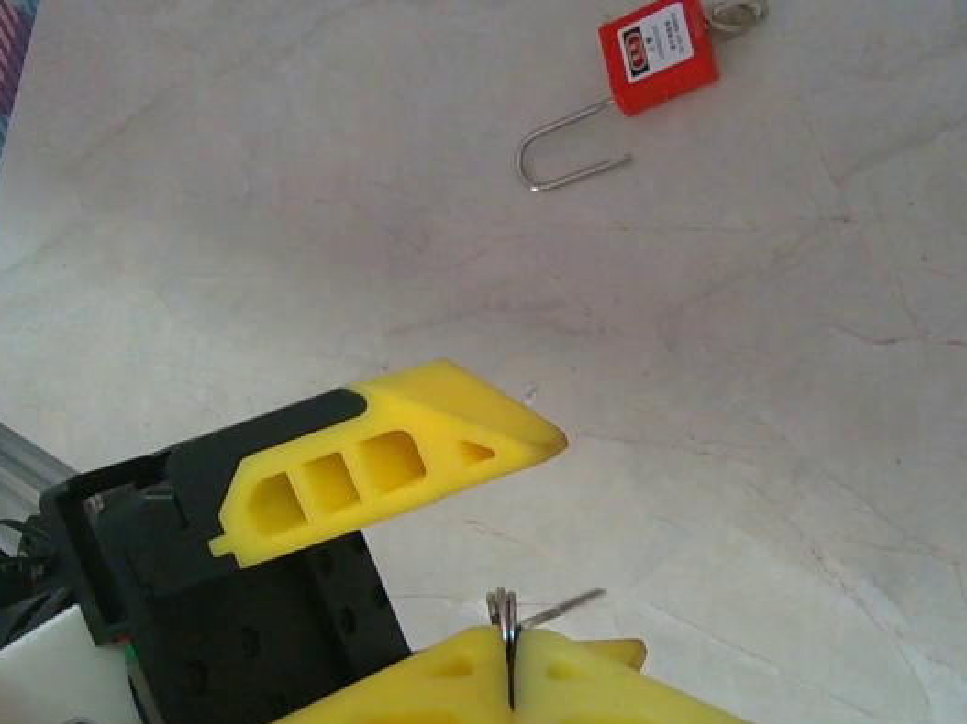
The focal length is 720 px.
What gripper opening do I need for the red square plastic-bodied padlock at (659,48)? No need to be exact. about 5 cm
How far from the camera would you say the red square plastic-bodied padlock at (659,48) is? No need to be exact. about 32 cm
